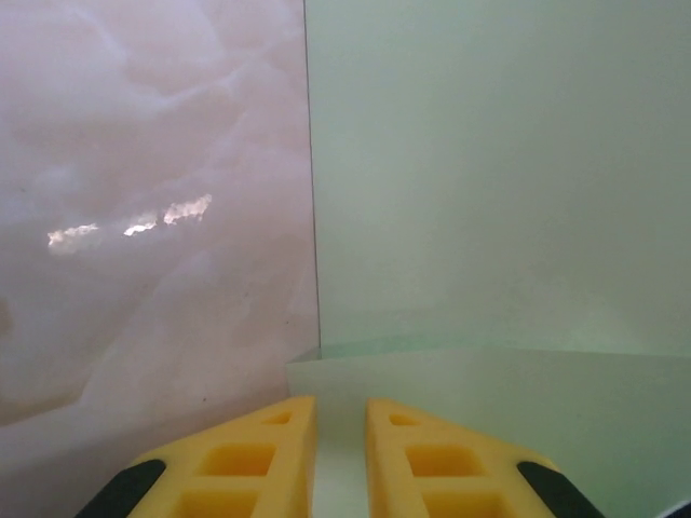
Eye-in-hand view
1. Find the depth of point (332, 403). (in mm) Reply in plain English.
The depth of point (332, 403) is 99 millimeters.
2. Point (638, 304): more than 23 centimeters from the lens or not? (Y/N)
N
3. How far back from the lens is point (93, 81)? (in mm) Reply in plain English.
From the lens, point (93, 81) is about 68 millimeters away.
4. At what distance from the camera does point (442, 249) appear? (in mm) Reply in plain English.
From the lens, point (442, 249) is about 106 millimeters away.
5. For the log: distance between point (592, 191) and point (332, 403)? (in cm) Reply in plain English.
As the crow flies, point (592, 191) to point (332, 403) is 8.3 centimeters.
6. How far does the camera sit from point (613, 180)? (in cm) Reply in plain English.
The estimated depth of point (613, 180) from the camera is 10.5 centimeters.
